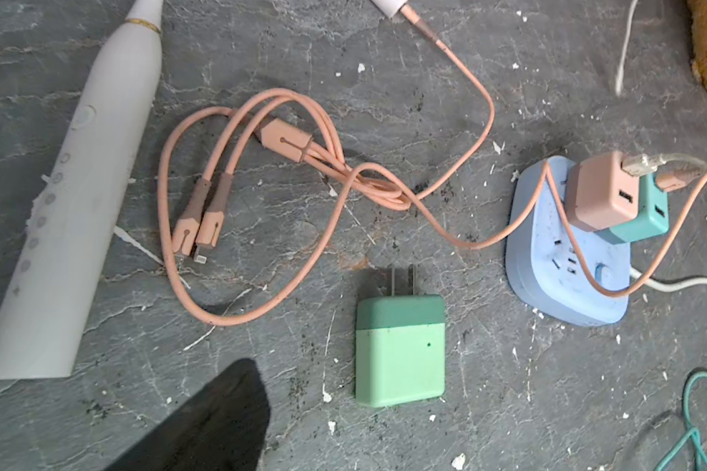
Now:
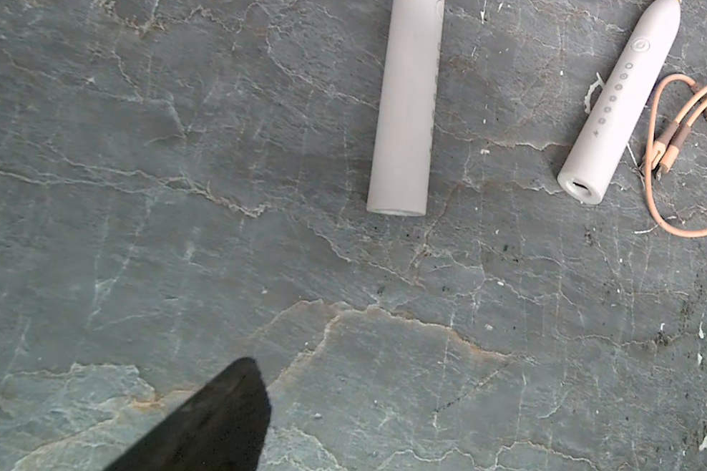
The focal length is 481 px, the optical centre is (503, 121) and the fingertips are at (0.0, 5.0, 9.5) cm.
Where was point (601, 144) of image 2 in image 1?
[29, 302]
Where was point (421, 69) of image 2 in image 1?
out of view
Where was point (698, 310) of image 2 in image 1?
[316, 374]
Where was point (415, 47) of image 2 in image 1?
out of view
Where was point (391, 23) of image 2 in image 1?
out of view
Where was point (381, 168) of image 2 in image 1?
out of view
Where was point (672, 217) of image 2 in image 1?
[240, 297]
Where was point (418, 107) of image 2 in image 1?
out of view
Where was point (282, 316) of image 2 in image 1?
out of view
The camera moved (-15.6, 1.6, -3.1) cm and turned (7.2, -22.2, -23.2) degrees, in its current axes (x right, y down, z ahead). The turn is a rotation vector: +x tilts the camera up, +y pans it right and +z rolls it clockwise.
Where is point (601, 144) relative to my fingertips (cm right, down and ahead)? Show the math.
In image 1: (29, 302)
Lens distortion: small
With the camera's turn undone = (29, 302) rotated by (-7.2, 22.2, 23.2) degrees = (262, 190)
Parallax in x = 262 - 601 = -339 px
Pixels from centre = 262 - 503 = -241 px
Depth = (focal length * move right - pixels from centre * move ahead) / parallax = (481 * (-15.6) - (-241) * (-3.1)) / (-339) = (-7503.6 - 747.1) / (-339) = -8250.7 / (-339) = 24.3 cm
Right of the camera = (x - centre x) * depth / focal length = (601 - 503) * 24.3 / 481 = 5.0 cm
Down from the camera = (y - centre y) * depth / focal length = (144 - 121) * 24.3 / 481 = 1.2 cm
From the fingertips = (right, down, depth) - fingertips = (5.0, 1.2, 24.3) - (0.0, 5.0, 9.5) = (5.0, -3.8, 14.8) cm
Between the fingers? no
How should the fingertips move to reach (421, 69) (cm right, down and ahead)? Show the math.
In image 1: out of view, so can't triangulate
Depth: about 21.3 cm
Right of the camera: about -3.6 cm
Down from the camera: about -2.1 cm
From the fingertips = (right, down, depth) - fingertips = (-3.6, -2.1, 21.3) - (0.0, 5.0, 9.5) = (-3.6, -7.1, 11.8) cm
Between the fingers? no
